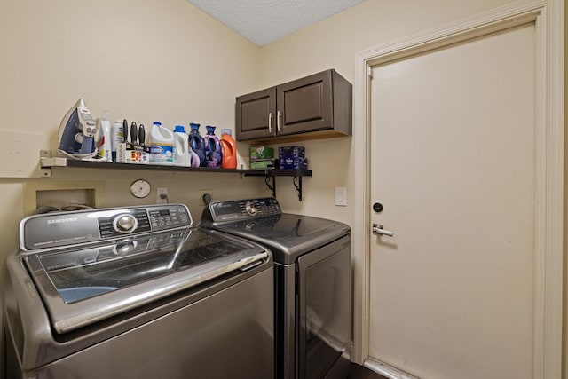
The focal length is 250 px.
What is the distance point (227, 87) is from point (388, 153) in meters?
1.35

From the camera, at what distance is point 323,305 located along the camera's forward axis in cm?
140

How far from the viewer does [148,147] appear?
1.44 m

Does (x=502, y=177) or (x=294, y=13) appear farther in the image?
(x=294, y=13)

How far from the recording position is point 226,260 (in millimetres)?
978

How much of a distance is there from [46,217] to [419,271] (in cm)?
199

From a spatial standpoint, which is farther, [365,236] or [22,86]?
[365,236]

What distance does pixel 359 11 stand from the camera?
176 centimetres

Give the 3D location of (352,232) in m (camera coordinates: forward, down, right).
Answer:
(1.79, 0.31, 0.49)

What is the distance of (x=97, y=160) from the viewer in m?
1.19

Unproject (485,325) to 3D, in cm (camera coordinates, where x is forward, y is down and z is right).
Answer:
(143, 77, 114)

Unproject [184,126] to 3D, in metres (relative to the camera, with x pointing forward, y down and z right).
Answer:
(1.75, -0.44, -0.69)

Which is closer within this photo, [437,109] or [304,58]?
[437,109]

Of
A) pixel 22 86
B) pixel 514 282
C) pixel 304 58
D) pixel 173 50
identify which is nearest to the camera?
pixel 22 86

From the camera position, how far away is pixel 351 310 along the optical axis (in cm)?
184

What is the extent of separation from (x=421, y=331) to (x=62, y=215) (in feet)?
6.83

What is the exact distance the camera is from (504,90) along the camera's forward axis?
1.35m

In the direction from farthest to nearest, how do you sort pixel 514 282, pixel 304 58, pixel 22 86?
pixel 304 58
pixel 514 282
pixel 22 86

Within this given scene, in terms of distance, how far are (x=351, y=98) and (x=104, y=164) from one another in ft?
5.07

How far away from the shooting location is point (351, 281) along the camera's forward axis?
5.78ft

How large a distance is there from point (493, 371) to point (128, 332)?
1.87 meters

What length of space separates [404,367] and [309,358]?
2.78ft

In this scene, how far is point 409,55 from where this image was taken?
1625 mm
